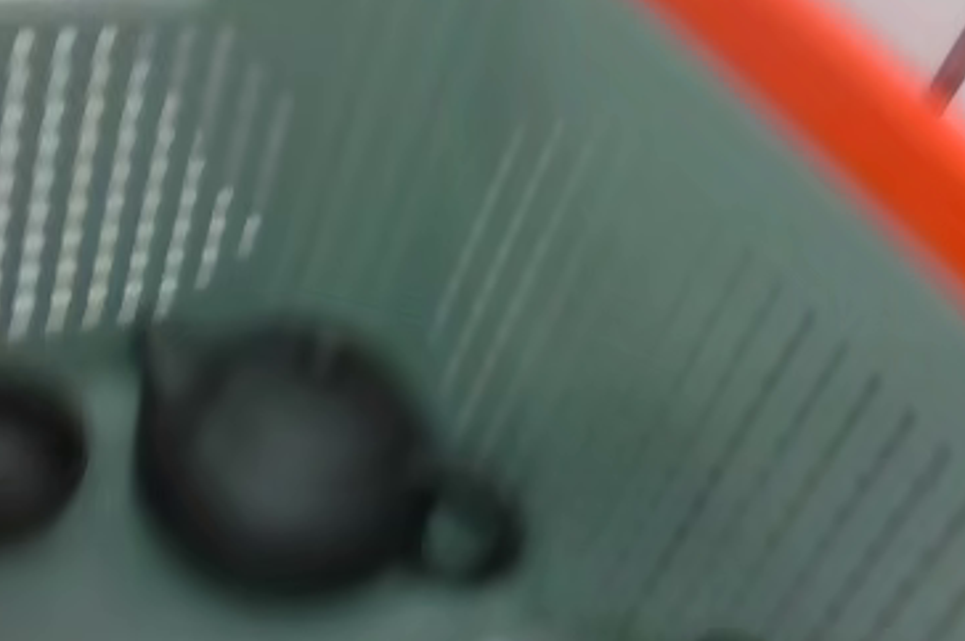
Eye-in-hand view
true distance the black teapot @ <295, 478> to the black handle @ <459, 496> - 6.0 cm
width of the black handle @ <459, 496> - 3.1 cm
